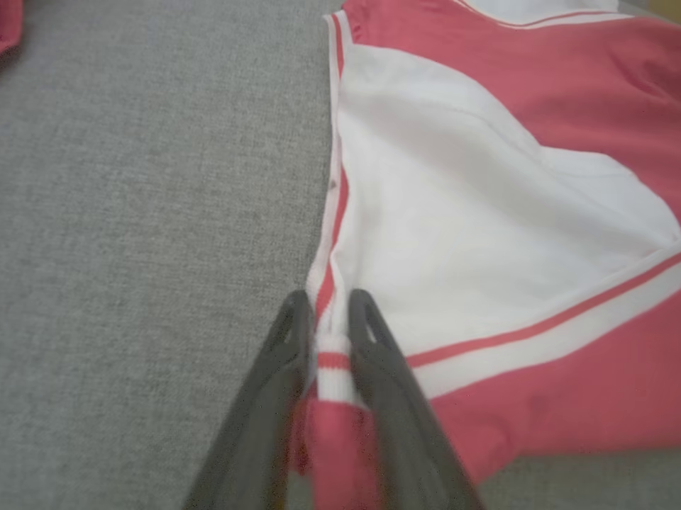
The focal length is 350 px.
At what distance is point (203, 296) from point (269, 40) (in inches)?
4.93

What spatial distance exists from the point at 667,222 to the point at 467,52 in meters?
0.117

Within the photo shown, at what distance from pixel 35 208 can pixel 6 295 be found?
0.029 meters

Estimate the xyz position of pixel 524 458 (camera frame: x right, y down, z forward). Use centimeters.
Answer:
(6.3, 7.0, 11.6)

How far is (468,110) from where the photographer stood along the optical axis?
132 millimetres

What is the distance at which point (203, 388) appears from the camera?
10.0 cm

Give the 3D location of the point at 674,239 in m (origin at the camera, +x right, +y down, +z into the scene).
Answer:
(0.127, -0.006, 0.131)

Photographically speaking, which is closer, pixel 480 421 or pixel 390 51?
pixel 480 421

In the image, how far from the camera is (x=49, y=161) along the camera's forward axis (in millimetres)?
115

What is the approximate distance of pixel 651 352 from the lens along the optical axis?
0.123 meters

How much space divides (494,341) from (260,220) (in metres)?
0.089

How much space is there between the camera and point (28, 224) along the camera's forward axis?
10.5cm

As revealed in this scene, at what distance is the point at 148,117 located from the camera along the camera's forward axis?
0.426 feet

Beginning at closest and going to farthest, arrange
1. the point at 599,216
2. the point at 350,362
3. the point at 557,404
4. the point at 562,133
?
the point at 350,362, the point at 557,404, the point at 599,216, the point at 562,133

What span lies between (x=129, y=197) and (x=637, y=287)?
18.5 centimetres

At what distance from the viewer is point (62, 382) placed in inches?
3.65

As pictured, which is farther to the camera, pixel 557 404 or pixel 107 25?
pixel 107 25

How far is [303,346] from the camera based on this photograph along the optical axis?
8.1 cm

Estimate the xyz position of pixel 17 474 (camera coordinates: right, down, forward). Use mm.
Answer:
(-88, 60, 84)

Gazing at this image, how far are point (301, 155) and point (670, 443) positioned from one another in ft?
0.558

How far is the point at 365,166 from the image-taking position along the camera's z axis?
5.22 inches

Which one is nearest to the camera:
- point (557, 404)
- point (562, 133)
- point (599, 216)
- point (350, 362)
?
point (350, 362)

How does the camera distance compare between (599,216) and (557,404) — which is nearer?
(557,404)
